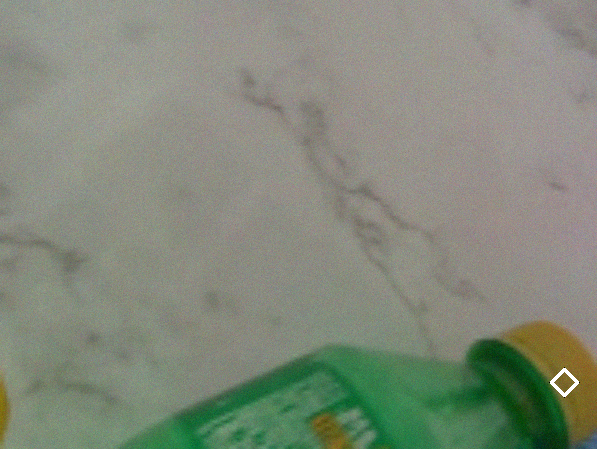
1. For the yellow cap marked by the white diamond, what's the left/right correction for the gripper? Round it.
6 centimetres to the right.
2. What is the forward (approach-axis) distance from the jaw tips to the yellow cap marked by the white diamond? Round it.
3 centimetres.
